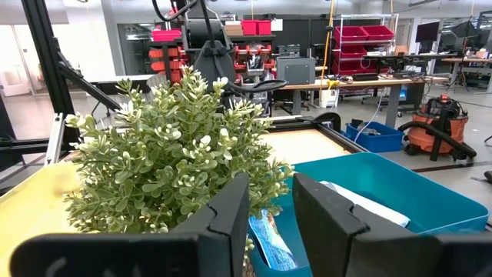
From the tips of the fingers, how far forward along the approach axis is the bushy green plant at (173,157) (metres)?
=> 0.059 m
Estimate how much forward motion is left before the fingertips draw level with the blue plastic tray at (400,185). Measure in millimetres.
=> 226 mm
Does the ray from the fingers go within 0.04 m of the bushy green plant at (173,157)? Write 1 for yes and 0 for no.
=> 0
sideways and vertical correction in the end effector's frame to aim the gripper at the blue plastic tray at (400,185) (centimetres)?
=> right: 21.8 cm / down: 13.8 cm
